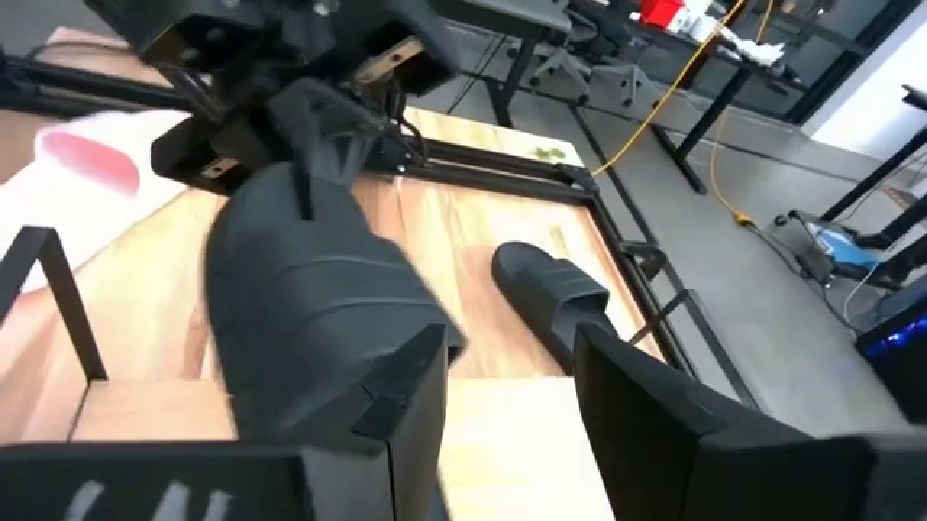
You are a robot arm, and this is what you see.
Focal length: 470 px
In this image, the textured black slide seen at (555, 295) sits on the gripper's right.
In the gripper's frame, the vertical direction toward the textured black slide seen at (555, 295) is down.
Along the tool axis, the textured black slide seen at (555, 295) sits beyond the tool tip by 0.355 meters.
